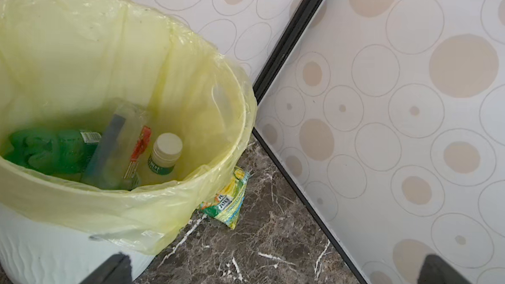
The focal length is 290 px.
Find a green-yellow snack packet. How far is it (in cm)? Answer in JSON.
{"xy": [226, 202], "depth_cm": 55.9}
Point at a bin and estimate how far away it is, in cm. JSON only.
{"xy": [45, 251], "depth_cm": 26.2}
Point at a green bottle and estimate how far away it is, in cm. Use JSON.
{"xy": [55, 148], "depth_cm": 37.2}
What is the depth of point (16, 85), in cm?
32.8
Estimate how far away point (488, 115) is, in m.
0.499
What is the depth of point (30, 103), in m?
0.359
